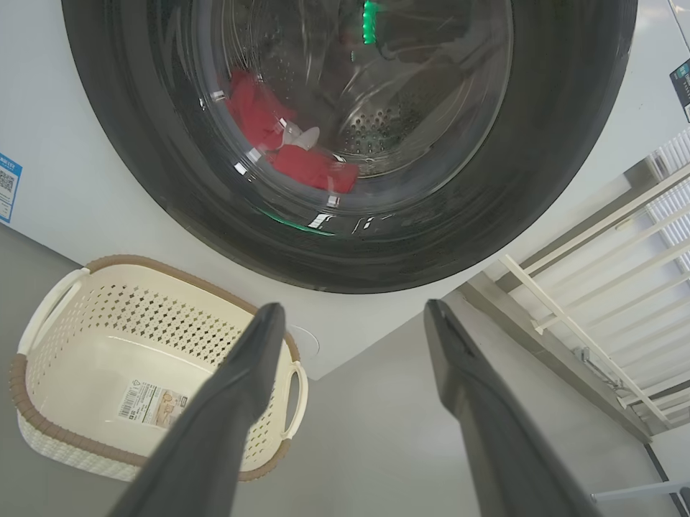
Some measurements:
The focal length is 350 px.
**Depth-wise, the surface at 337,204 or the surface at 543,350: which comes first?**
the surface at 337,204

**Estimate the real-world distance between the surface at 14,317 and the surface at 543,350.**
191.5 centimetres

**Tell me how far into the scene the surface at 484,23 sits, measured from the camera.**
31.7 centimetres

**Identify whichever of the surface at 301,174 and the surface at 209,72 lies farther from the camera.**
the surface at 301,174

